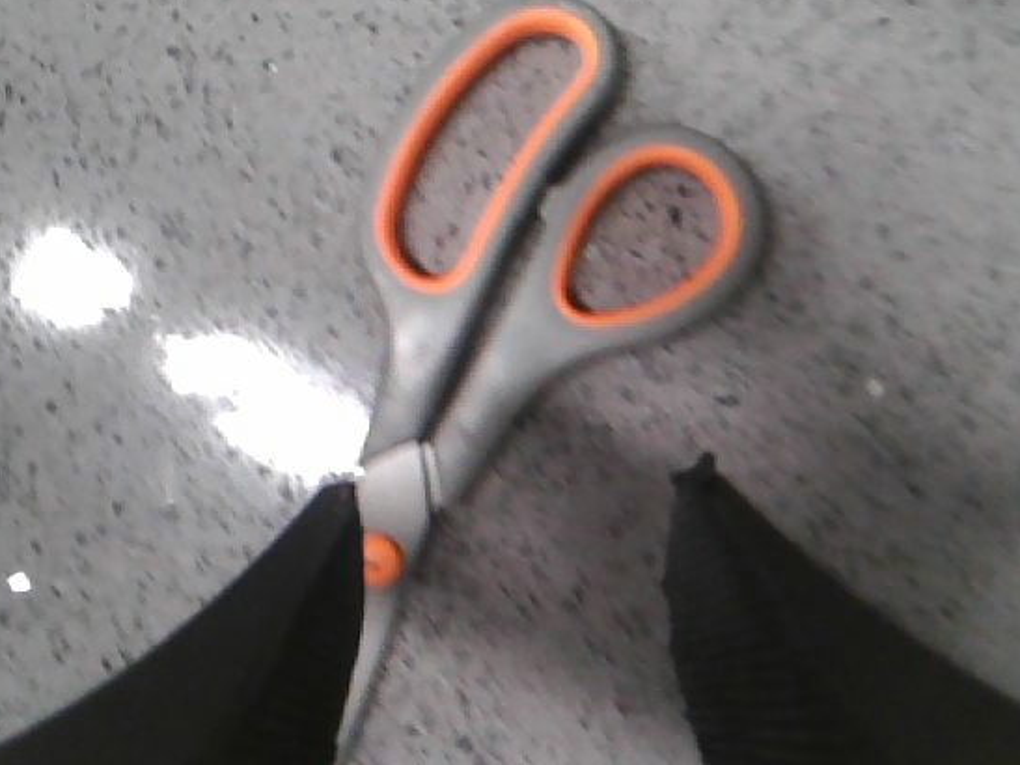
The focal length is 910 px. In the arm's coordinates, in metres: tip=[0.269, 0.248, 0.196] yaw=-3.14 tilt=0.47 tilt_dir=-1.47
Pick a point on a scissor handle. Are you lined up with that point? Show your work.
Scissor handle: at (435, 308)
Spot straight below the gripper: (545, 487)
Offset right in the image ≈ -0.022 m
Offset up in the image ≈ 0.038 m
Image right, in the arm's axes = (cos(yaw), sin(yaw)) = (cos(-3.14), sin(-3.14)) = (-1.000, -0.002)
Image up, in the arm's axes = (-sin(yaw), cos(yaw)) = (0.002, -1.000)
Move = offset right × image right + offset up × image up = -0.022 × (-1.000, -0.002) + 0.038 × (0.002, -1.000) = (0.022, -0.038) m
New position = tip + move = (0.269, 0.248) + (0.022, -0.038) = (0.291, 0.210) m
Length of the move = √(0.022² + (-0.038)²) = 0.044 m
Lined up (within 0.02 m)? 0.044 ≥ 0.02, so no
